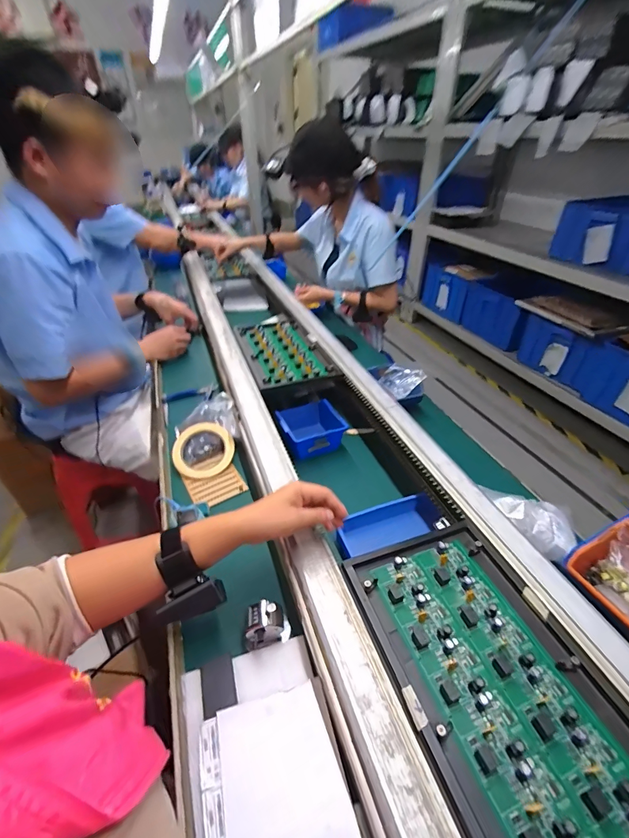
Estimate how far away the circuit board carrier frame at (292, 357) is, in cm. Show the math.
Endpoints: (235, 329), (337, 374)
Physical size ≈ 27.6 cm
Size in pixels = √((337 - 235)² + (374 - 329)²) = 111 px
Focal length ≈ 370 px
Distance from the camera = focal length · physical size / size in pixels = 370 · 27.6 / 111 = 92.0 cm
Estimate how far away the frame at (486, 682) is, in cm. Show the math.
Endpoints: (430, 533), (573, 837)
Physical size ≈ 31.8 cm
Size in pixels = √((573 - 430)² + (837 - 533)²) = 336 px
Distance from the camera = focal length · physical size / size in pixels = 370 · 31.8 / 336 = 35.0 cm
